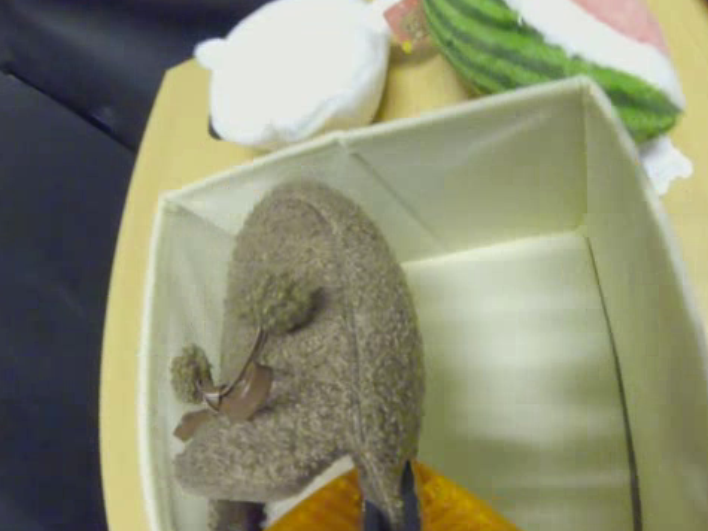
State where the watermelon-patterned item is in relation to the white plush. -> The watermelon-patterned item is to the right of the white plush.
Looking at this photo, what's the depth of the white plush near (295,67)? Give it in m. -> The camera is 0.312 m from the white plush near (295,67).
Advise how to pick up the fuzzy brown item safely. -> Grip its soft body gently and avoid pulling on the pom-poms or their cords.
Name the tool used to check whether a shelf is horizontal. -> A spirit level.
Which one is deeper in the image, pixel (570,473) or pixel (456,270)? -> pixel (456,270)
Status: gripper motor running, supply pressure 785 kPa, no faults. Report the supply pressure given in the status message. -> The supply pressure is 785 kPa.
Need to know the nearer one: pixel (632,370) or pixel (503,355). -> Pixel (632,370) is the nearer one.
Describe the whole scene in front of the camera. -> A cream-colored open bin sits on a light wooden table, with a fuzzy brown item decorated with pom-poms inside it. A white plush and a watermelon-patterned item lie on the table beyond the bin. Orange gripper fingers reach in from the bottom edge.
